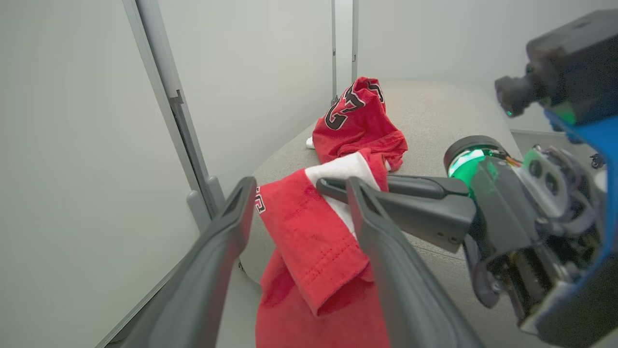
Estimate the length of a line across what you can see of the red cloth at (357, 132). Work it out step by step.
Actual size: about 14.9 cm
Opposite edges: (316, 152), (388, 118)
Apparent size = sqrt((388 - 316)^2 + (152 - 118)^2) = 80 px
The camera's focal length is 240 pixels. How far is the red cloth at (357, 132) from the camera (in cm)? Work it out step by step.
Distance from the camera = focal length * actual size / apparent size = 240 * 14.9 / 80 = 44.7 cm
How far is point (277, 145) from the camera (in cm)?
102.5
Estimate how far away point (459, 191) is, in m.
0.16
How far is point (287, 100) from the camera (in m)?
1.03
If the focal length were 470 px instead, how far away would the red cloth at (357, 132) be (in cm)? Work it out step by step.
Distance from the camera = focal length * actual size / apparent size = 470 * 14.9 / 80 = 87.5 cm
